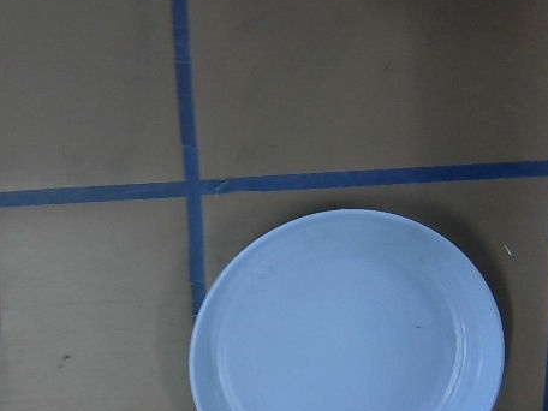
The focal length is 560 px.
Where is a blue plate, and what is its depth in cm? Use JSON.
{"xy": [349, 347], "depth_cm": 34.7}
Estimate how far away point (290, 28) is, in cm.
31.2
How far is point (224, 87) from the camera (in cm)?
31.8
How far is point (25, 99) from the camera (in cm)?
32.2
